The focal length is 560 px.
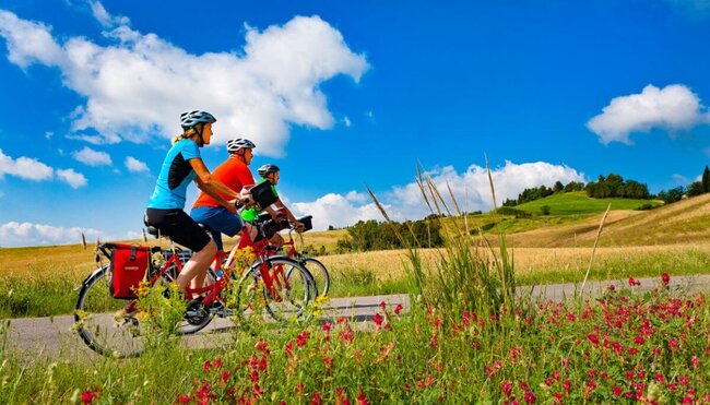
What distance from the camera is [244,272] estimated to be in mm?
4516

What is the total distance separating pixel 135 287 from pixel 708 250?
18041 millimetres

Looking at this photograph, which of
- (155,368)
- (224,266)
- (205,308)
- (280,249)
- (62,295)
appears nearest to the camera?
(155,368)

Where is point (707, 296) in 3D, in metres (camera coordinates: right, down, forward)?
(3.97, 1.06, 6.33)

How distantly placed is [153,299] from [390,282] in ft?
25.7

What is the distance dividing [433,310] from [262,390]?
1.79 meters

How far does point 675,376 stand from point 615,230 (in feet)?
184

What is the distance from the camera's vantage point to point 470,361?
385 cm

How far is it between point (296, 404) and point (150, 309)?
7.08ft

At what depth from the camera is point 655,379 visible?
3438 millimetres

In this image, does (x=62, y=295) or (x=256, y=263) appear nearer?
(x=256, y=263)

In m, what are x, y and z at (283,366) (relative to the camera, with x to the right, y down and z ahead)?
(-0.46, 1.04, 3.58)

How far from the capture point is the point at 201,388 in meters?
3.06

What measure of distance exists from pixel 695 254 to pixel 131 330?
17.1 meters

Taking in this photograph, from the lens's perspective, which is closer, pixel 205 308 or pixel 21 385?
pixel 21 385

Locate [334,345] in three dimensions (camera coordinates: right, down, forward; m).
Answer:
(-0.13, 0.95, 3.73)

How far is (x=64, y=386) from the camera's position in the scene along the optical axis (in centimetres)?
374

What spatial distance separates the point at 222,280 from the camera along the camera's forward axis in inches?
257

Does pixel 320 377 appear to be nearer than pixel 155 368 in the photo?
Yes

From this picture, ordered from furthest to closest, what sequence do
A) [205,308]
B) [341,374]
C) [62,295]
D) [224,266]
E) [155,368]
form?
[62,295] → [205,308] → [224,266] → [155,368] → [341,374]

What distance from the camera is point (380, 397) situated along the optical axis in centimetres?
330

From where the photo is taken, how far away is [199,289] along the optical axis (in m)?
6.37

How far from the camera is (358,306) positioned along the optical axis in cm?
916
